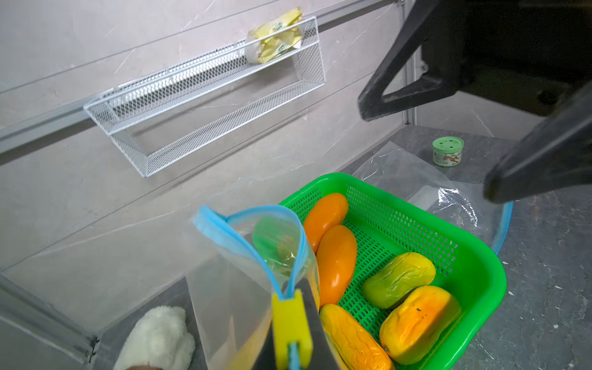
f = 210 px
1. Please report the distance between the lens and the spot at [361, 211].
Roughly 18.9 inches from the viewpoint.
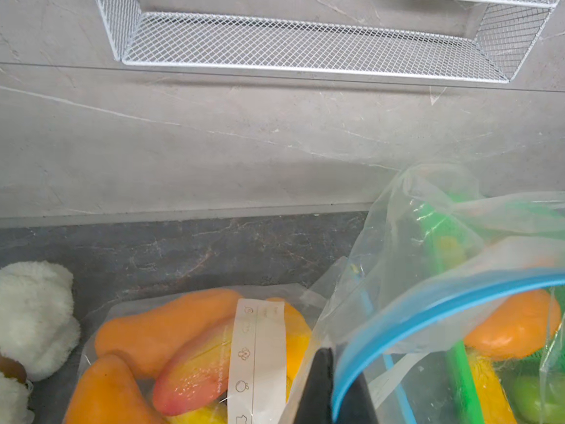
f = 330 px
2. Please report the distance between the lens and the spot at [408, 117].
Roughly 20.0 inches from the viewpoint.
